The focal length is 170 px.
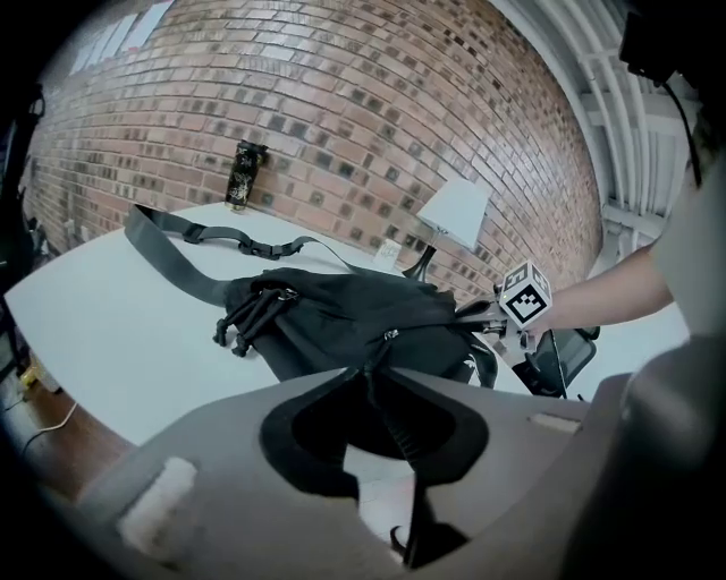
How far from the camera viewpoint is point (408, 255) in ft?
2.206

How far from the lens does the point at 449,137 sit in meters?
0.465

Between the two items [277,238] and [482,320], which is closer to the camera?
[482,320]

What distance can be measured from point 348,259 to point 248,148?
1.358ft

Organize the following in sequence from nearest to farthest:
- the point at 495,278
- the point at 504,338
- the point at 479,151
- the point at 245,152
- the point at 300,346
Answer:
the point at 300,346, the point at 504,338, the point at 245,152, the point at 479,151, the point at 495,278

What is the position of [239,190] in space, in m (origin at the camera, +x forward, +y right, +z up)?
(0.379, -0.350, 0.269)

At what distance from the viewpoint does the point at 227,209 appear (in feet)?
1.248

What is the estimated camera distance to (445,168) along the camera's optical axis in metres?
0.523

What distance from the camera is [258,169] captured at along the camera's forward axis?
383 mm

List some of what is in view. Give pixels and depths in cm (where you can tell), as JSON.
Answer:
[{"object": "dark can", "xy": [244, 175], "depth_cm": 36.0}, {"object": "black zipper pull cord", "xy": [391, 335]}]

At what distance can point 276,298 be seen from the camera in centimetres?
13.6

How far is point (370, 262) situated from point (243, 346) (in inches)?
17.98

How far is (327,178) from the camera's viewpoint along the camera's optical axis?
0.484 metres

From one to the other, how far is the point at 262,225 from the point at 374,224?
364 millimetres

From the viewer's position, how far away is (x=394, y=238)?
62.6 cm

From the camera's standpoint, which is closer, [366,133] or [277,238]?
[277,238]

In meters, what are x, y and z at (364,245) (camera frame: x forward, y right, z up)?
(0.619, -0.002, 0.153)

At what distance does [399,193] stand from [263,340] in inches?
23.57
